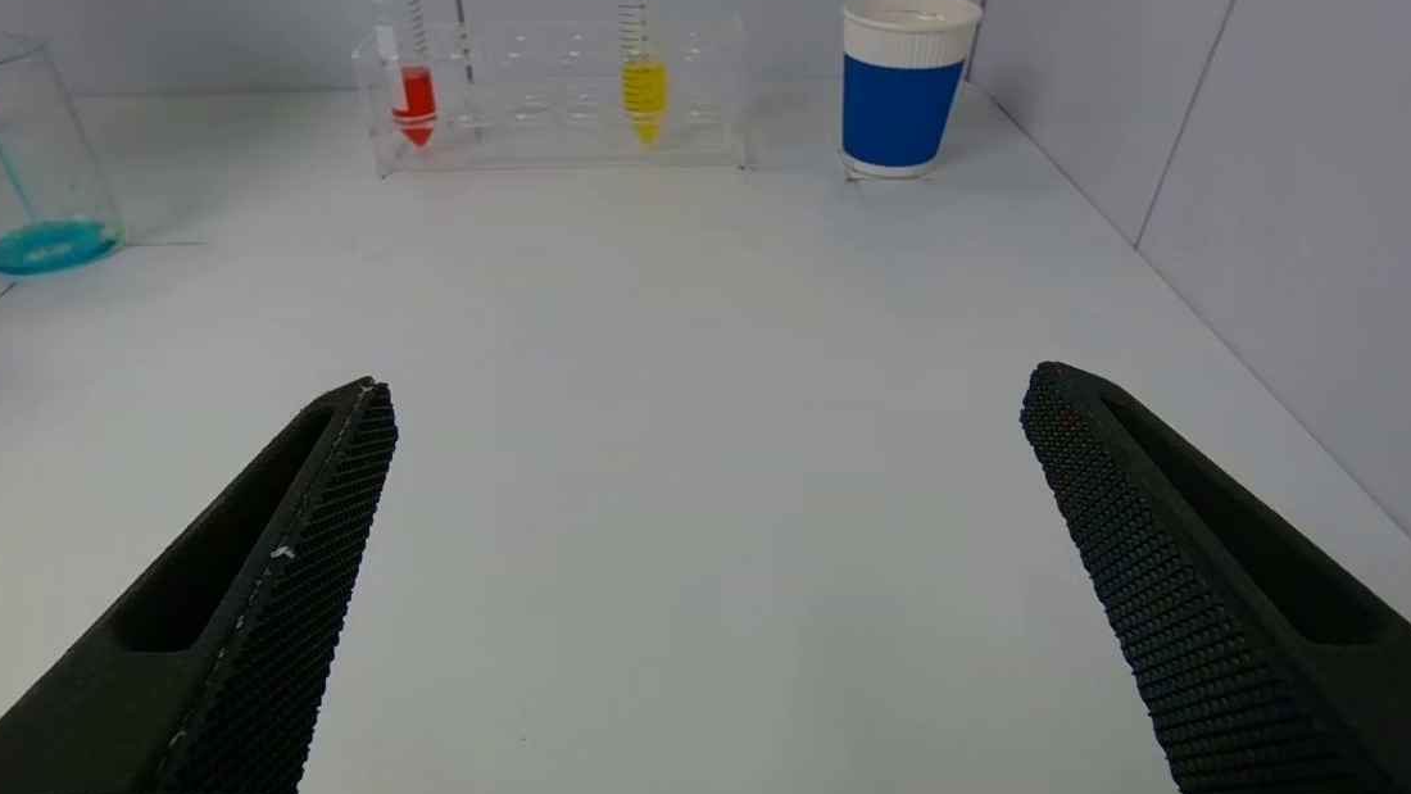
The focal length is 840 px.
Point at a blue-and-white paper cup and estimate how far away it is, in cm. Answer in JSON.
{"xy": [910, 27], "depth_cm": 44.9}
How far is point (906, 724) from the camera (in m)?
0.23
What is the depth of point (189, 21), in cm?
64.0
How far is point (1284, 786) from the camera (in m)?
0.07
